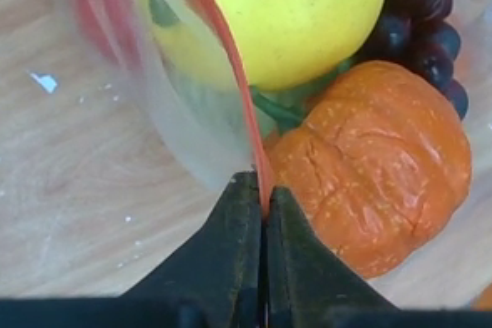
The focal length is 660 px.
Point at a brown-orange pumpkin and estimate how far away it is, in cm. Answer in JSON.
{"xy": [377, 164], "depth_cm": 18.4}
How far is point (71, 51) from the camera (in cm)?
35.2
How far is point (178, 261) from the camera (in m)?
0.097
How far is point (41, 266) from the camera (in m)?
0.354
